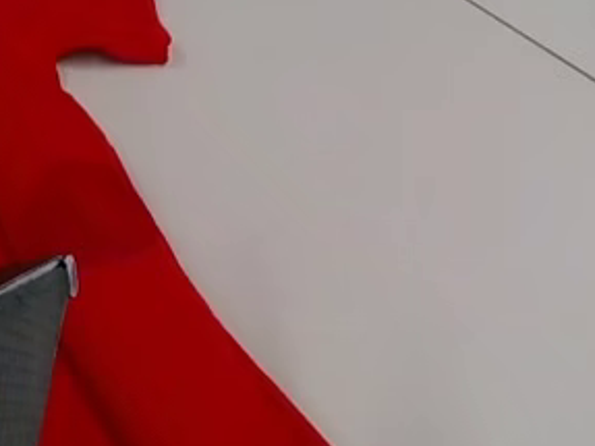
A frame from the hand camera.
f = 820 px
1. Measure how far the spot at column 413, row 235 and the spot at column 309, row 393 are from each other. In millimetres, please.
around 68 millimetres
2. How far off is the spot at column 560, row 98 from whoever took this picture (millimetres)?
around 317 millimetres
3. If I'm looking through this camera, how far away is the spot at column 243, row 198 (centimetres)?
around 25.0 centimetres
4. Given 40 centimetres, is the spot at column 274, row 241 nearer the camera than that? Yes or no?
yes
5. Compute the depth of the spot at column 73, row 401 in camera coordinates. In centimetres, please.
around 19.0 centimetres
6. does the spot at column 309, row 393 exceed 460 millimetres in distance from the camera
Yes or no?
no
